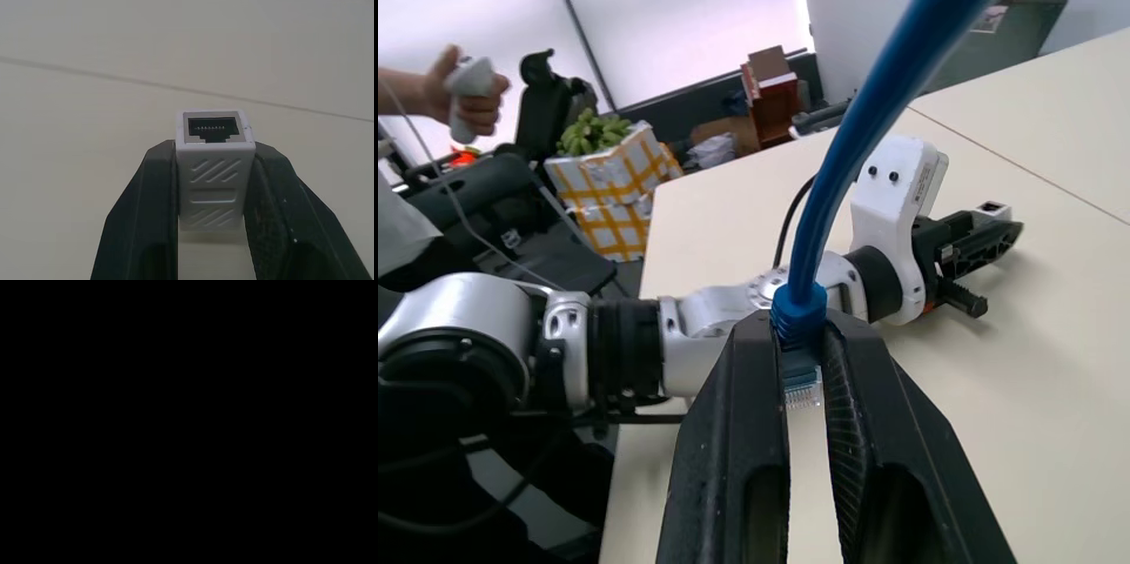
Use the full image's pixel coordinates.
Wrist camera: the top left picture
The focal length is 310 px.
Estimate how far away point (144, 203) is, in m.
0.064
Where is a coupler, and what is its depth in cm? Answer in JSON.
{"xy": [215, 160], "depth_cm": 7.9}
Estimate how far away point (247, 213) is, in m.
0.083
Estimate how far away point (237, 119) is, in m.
0.086
